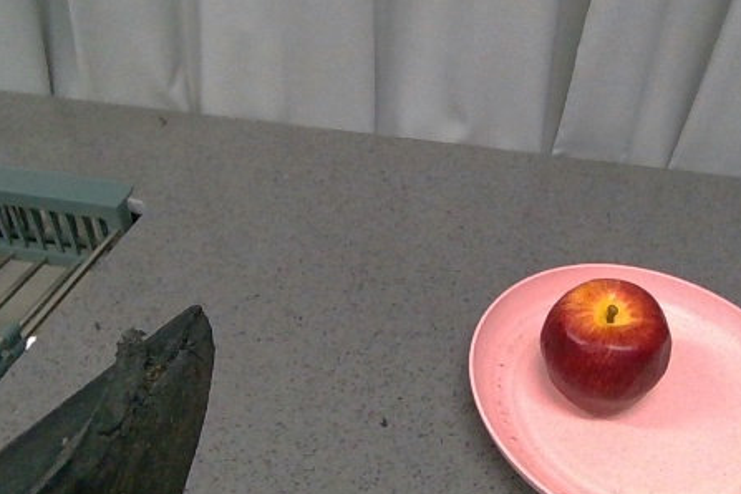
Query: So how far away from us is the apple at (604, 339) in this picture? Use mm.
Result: 398 mm
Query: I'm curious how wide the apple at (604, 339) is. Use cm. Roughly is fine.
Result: 8 cm
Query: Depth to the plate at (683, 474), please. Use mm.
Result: 397 mm
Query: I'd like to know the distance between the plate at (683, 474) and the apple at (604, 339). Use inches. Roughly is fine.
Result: 4 in
